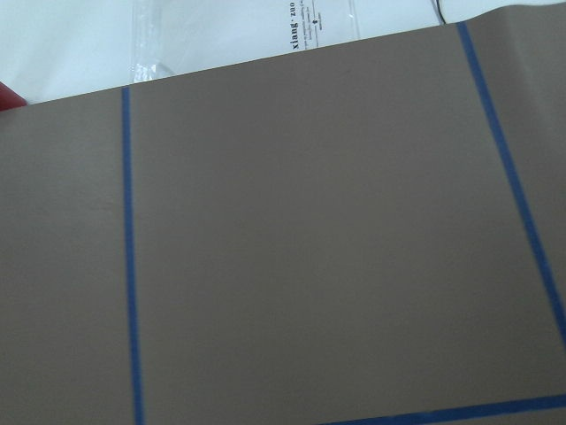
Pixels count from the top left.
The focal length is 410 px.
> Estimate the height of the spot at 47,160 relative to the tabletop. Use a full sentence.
Measured up from the tabletop, the spot at 47,160 is at 0.000 metres.
